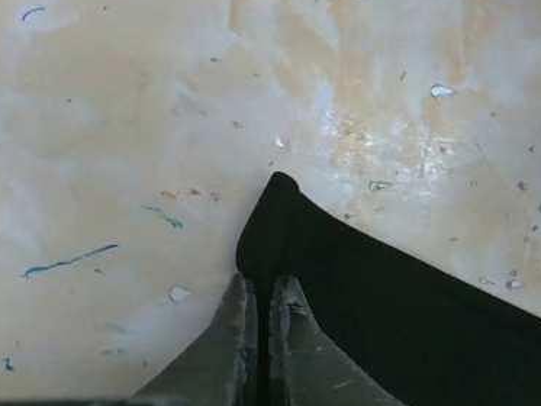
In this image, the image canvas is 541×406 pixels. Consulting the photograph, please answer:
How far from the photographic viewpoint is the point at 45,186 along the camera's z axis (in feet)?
0.520

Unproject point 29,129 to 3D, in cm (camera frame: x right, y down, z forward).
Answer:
(-6.2, -1.9, 16.0)

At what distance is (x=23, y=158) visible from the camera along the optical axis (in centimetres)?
15.9

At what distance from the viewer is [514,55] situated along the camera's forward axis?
0.164 meters

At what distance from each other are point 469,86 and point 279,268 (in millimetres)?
68

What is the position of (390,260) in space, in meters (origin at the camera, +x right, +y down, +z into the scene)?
(0.030, 0.014, 0.155)

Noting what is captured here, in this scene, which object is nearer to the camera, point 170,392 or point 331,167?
point 170,392

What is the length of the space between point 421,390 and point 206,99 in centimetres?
9.0

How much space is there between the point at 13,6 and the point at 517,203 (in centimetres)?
14.0

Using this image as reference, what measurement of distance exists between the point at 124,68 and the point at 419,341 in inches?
3.99

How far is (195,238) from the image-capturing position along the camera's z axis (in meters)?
0.157

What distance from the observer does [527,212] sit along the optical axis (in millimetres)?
158

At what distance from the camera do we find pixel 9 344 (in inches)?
6.02

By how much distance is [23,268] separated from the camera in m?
0.156

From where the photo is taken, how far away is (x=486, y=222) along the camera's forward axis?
158 mm

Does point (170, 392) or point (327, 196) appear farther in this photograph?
point (327, 196)

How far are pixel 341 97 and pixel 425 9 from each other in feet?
0.108

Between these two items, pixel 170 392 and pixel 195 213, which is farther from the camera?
pixel 195 213

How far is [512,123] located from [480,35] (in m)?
0.025

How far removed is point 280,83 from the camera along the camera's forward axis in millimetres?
162

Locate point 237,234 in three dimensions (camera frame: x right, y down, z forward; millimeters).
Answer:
(-8, 8, 157)
